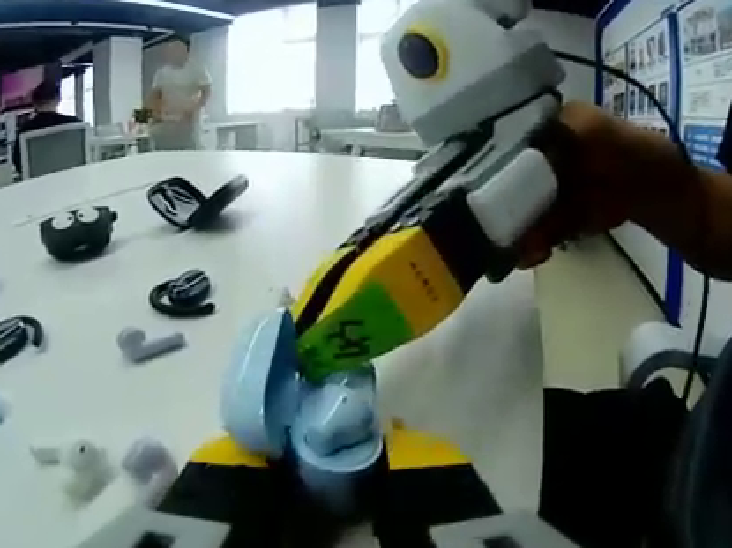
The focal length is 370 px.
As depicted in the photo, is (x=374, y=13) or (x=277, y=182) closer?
(x=277, y=182)

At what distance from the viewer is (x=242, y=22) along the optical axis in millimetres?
4472

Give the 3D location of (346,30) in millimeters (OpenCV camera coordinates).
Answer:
(-182, -3151, 4101)

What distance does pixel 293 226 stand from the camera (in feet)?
1.146

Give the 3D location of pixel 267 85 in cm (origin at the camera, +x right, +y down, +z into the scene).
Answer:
(-138.0, -271.0, 473.0)

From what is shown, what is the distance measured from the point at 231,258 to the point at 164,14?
19.710 ft

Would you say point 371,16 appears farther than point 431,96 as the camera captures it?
Yes

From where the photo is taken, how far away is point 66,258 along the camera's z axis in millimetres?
238

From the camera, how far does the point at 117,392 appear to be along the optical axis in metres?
0.129

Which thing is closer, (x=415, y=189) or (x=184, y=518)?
(x=184, y=518)

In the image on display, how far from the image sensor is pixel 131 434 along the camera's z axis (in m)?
0.111

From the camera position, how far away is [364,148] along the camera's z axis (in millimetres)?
2432

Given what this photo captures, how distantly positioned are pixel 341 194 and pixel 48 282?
1.183 ft

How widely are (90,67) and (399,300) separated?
24.366ft

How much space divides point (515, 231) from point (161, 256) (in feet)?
0.856

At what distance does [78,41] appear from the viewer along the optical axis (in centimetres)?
378.6

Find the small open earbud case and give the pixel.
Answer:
[304, 414]

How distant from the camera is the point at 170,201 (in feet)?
1.086
